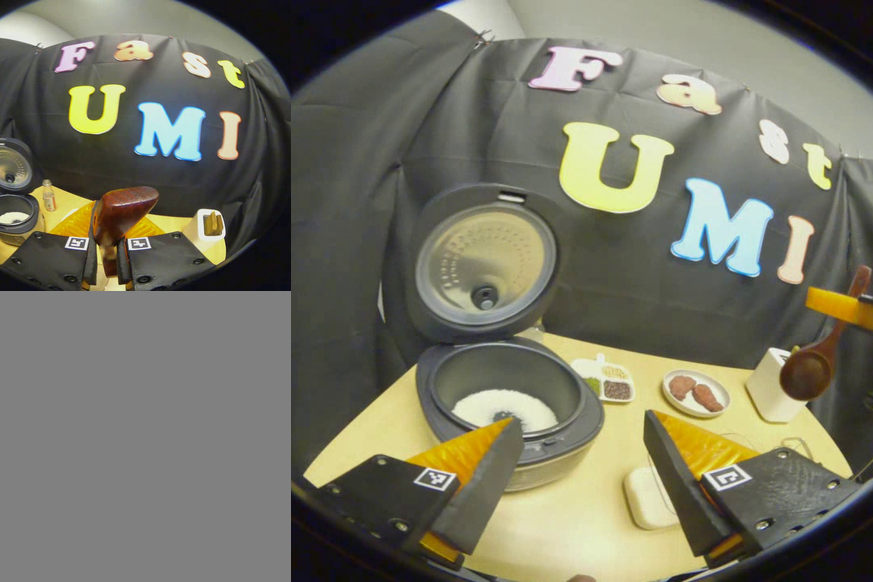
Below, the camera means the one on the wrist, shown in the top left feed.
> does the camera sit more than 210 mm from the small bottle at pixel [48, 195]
Yes
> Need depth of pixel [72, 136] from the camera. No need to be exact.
Around 627 mm.
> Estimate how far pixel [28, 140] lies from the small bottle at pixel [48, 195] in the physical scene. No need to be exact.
Looks like 538 mm.
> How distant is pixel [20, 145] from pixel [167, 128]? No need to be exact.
Approximately 631 mm.
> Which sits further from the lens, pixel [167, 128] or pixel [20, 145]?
It's pixel [167, 128].
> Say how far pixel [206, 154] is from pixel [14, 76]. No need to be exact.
Best guess: 1564 mm.
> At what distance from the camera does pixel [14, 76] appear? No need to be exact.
That's 495 mm.
